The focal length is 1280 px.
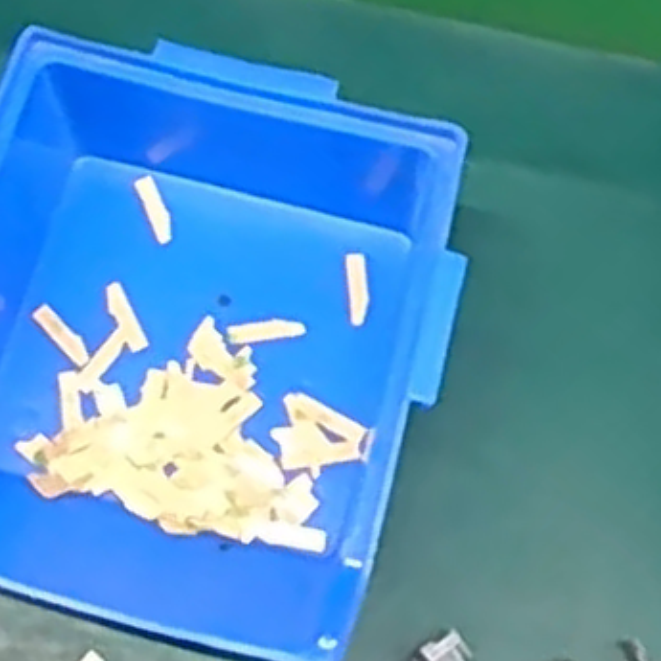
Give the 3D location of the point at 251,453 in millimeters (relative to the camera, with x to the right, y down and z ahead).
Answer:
(-22, 34, 359)

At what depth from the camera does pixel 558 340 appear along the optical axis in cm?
37.5

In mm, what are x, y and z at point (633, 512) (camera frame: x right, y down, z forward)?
(83, 50, 365)

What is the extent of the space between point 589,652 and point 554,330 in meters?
0.088

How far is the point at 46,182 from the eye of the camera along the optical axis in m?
0.383

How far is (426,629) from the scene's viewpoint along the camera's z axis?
349 millimetres

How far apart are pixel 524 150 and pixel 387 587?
0.138 meters

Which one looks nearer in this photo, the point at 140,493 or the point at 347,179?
the point at 140,493

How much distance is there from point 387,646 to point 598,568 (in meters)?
0.062

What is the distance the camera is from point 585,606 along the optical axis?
0.356 metres

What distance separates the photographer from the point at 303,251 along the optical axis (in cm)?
37.9

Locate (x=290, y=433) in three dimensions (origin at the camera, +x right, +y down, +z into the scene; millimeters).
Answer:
(-11, 28, 360)

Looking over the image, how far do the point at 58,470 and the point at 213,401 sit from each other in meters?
0.046

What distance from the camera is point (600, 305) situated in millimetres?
379

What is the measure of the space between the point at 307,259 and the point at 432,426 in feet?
0.198

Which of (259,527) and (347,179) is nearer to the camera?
(259,527)

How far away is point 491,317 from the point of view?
37.5 cm

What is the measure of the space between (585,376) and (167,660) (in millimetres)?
140

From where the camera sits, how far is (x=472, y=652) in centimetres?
34.8

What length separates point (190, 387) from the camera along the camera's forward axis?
14.33 inches
